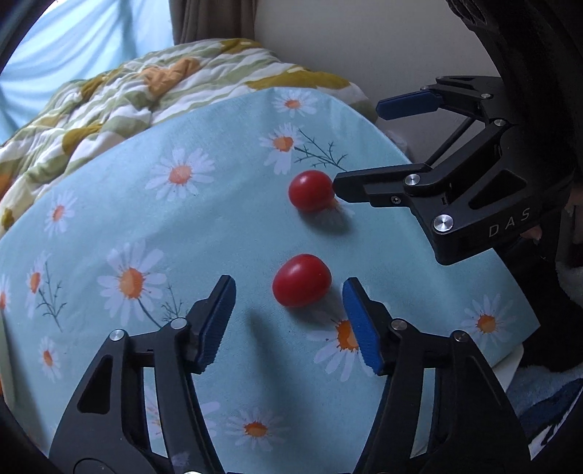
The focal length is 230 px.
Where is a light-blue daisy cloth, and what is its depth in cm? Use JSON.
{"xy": [134, 237], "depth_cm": 13.9}
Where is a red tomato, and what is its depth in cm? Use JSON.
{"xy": [302, 282], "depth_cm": 12.0}
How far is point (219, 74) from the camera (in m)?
0.58
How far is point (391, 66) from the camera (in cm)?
49.4
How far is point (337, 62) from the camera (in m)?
0.64
